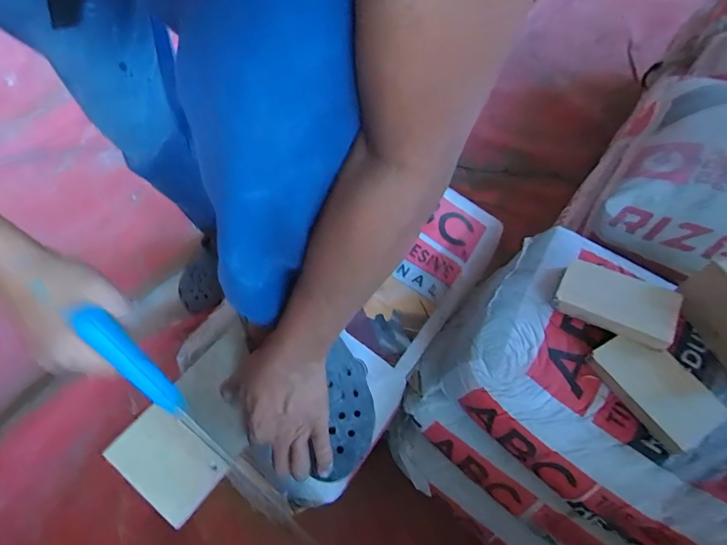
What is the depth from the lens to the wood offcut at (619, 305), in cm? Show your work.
Edge pixels: (558, 284), (677, 324)
Actual size parallel to the image plane: about 14.3 cm
Size in pixels = sqrt((677 - 558)^2 + (324 - 284)^2) = 126 px
Focal length: about 430 px
Depth = focal length * actual size / size in pixels = 430 * 14.3 / 126 = 48.8 cm
